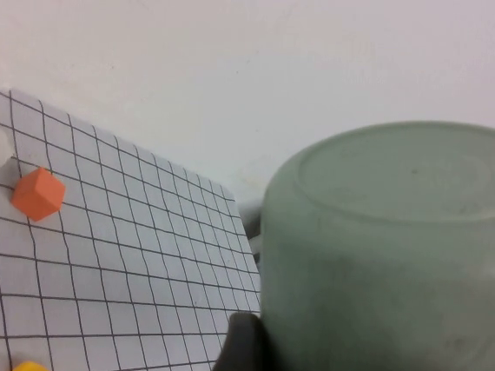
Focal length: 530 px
Relative to the camera, the orange cube sits at a depth of seventeen inches.
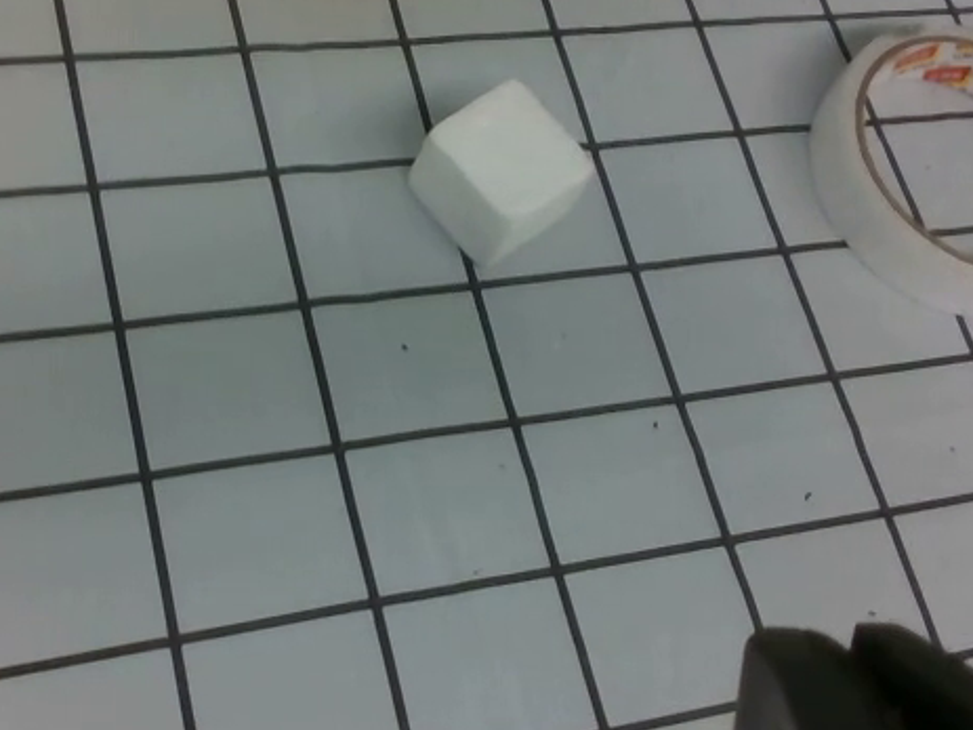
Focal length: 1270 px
Relative to the camera, the white cube sits at a depth of fourteen inches.
